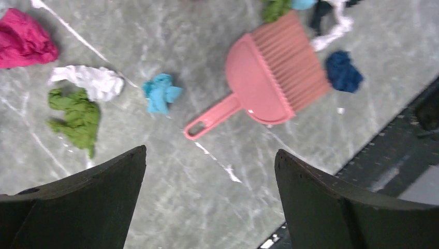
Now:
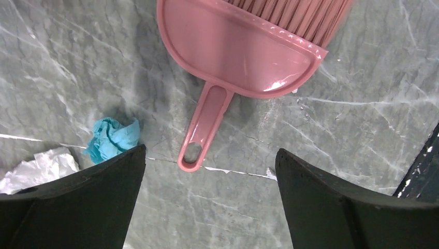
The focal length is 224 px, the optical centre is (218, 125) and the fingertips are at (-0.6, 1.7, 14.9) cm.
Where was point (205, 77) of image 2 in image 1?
[234, 90]
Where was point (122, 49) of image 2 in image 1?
[201, 48]
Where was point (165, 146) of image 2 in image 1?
[183, 114]
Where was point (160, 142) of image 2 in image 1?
[182, 110]
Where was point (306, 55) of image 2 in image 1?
[284, 111]
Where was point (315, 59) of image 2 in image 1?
[288, 115]
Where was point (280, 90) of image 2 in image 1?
[263, 120]
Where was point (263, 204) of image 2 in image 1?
[213, 188]
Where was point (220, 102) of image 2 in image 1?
[231, 108]
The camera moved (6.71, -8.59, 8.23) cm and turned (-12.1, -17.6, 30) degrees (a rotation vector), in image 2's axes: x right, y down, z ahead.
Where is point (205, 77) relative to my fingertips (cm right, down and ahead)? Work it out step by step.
Same point in image 1: (234, 90)
Lens distortion: small
With the camera's turn undone = (234, 90) rotated by (12.1, 17.6, -30) degrees = (271, 14)
Parallax in x = 271 − 205 = 66 px
Pixels from centre = 271 − 218 = 53 px
Depth = (focal length × move right − pixels from centre × move ahead) ÷ parallax = (224 × 6.71 − 53 × 8.23) ÷ 66 = (1503.04 − 436.19) ÷ 66 = 1066.85 ÷ 66 = 16.2 cm
Right of the camera = (x − centre x) × depth ÷ focal length = (205 − 218) × 16.2 ÷ 224 = -0.9 cm
Down from the camera = (y − centre y) × depth ÷ focal length = (77 − 125) × 16.2 ÷ 224 = -3.5 cm
Offset = (right, down, depth) − fingertips = (-0.9, -3.5, 16.2) − (-0.6, 1.7, 14.9) = (-0.3, -5.2, 1.3) cm
Is that point where the fingertips would close? no
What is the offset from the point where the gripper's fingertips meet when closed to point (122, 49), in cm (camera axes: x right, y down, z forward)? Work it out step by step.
Same point in image 1: (201, 48)
Lens distortion: small
With the camera's turn undone = (201, 48) rotated by (12.1, 17.6, -30) degrees = (216, -5)
Parallax in x = 216 − 122 = 94 px
Pixels from centre = 216 − 218 = -2 px
Depth = (focal length × move right − pixels from centre × move ahead) ÷ parallax = (224 × 6.71 − (-2) × 8.23) ÷ 94 = (1503.04 − (-16.46)) ÷ 94 = 1519.5 ÷ 94 = 16.2 cm
Right of the camera = (x − centre x) × depth ÷ focal length = (122 − 218) × 16.2 ÷ 224 = -6.9 cm
Down from the camera = (y − centre y) × depth ÷ focal length = (49 − 125) × 16.2 ÷ 224 = -5.5 cm
Offset = (right, down, depth) − fingertips = (-6.9, -5.5, 16.2) − (-0.6, 1.7, 14.9) = (-6.3, -7.2, 1.3) cm
Is that point where the fingertips would close? no
